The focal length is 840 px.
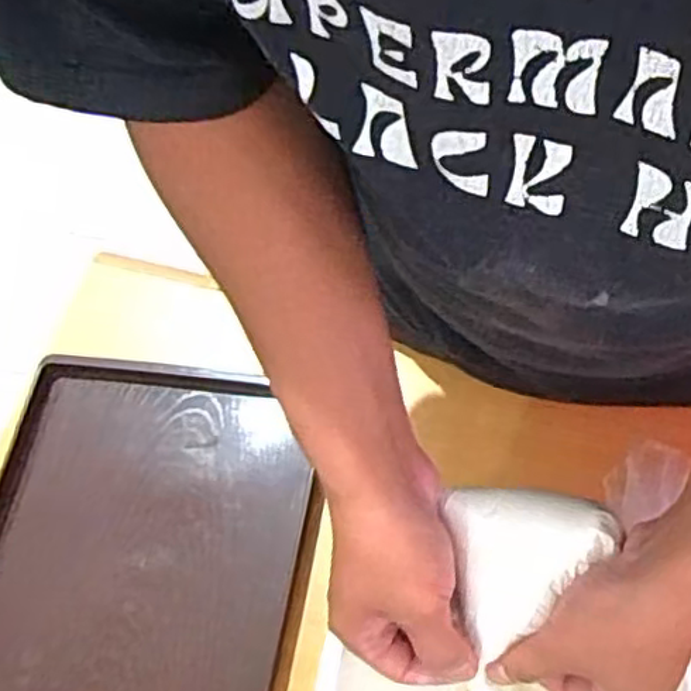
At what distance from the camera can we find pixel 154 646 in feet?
2.034

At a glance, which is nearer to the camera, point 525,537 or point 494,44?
point 494,44

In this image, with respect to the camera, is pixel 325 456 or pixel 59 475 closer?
pixel 325 456

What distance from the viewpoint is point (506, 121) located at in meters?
0.273

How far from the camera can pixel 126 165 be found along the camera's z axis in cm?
273.1

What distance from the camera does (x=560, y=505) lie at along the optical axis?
0.415 m

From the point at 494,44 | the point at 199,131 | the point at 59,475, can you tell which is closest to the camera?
the point at 494,44

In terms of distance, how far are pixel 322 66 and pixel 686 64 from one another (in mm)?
124

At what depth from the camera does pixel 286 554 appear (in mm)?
618

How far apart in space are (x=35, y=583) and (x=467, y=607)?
37.3 cm

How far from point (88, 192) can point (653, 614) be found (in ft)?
8.209

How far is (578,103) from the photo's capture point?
0.256m

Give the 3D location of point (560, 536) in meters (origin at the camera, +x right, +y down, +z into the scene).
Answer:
(0.109, 0.097, 0.407)

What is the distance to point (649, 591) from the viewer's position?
35.5 centimetres

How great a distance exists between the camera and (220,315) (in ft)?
6.748

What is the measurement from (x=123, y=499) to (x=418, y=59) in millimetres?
497

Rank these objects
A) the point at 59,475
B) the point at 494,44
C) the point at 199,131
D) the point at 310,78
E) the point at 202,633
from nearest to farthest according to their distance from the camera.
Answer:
1. the point at 494,44
2. the point at 310,78
3. the point at 199,131
4. the point at 202,633
5. the point at 59,475

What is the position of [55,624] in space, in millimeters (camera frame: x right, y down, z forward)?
(-206, 203, 637)

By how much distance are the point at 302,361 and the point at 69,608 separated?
0.350 meters

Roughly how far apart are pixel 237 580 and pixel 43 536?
0.514 feet

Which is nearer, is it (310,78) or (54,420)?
(310,78)

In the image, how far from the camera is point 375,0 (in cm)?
24.3

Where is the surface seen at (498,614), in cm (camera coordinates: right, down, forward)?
(7.8, 13.7, 41.5)
